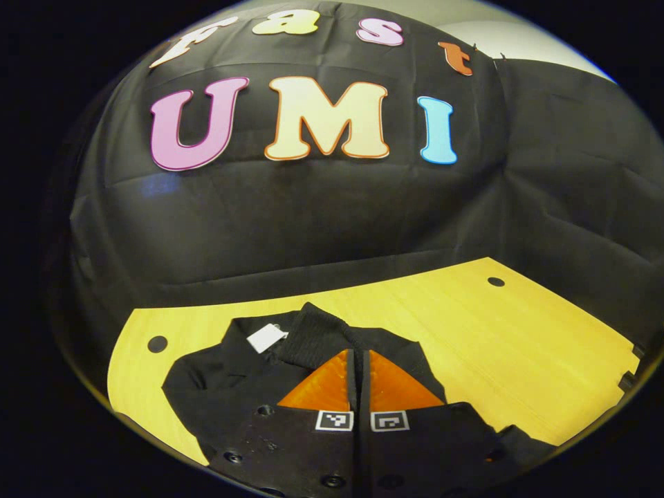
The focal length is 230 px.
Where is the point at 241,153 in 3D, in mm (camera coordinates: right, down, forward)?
(-235, -267, 466)

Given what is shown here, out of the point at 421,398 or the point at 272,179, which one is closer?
the point at 421,398

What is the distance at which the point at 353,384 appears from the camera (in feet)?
0.297

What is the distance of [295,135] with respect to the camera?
484 mm

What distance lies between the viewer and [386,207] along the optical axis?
24.55 inches

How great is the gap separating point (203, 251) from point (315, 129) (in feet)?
1.517

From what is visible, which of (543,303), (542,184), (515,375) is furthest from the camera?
(542,184)

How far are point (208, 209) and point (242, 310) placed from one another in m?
0.297

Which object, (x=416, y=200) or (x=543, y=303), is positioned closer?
(x=543, y=303)

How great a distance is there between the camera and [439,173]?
61.5 centimetres

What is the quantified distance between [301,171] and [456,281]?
0.508m

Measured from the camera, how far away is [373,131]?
522 millimetres

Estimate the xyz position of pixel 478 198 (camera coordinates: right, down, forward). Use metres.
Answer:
(0.541, -0.221, 0.665)

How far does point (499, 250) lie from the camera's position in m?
0.695

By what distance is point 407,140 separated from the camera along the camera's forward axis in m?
0.553

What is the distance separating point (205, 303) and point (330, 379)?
0.607 meters

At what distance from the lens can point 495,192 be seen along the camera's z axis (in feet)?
2.141

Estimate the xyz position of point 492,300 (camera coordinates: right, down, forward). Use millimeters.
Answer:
(366, 137, 393)

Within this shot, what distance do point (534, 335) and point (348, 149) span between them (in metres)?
0.668

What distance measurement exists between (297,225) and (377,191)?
0.249m

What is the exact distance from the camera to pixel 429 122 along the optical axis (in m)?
0.540

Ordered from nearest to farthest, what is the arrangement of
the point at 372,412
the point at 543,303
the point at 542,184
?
the point at 372,412
the point at 543,303
the point at 542,184

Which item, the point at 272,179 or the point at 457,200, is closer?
the point at 272,179
